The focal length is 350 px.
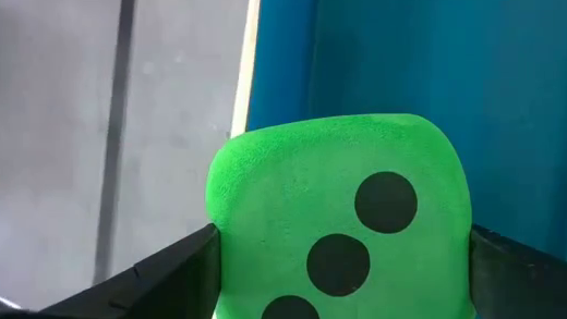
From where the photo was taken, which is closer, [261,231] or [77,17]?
[261,231]

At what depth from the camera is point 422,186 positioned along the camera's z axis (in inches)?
3.70

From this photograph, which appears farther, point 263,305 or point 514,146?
point 514,146

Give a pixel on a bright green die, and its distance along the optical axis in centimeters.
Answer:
[339,255], 9.6 centimeters

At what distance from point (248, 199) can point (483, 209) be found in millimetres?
166

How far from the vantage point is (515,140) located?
196mm

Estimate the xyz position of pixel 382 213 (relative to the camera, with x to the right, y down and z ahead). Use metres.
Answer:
(0.027, 0.015, 0.095)

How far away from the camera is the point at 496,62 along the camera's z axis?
199 millimetres

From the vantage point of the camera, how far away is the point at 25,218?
174.9cm

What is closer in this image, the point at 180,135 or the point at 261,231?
the point at 261,231

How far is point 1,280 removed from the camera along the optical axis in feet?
5.967

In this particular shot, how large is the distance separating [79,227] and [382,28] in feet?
5.656

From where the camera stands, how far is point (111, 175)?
152.4 cm

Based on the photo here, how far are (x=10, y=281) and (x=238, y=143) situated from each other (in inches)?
87.47

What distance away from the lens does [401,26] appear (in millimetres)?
220

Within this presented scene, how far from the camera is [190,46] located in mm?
1356

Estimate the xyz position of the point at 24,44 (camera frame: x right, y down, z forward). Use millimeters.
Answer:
(-1201, -536, 1755)

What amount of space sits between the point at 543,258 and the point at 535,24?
17.5 cm
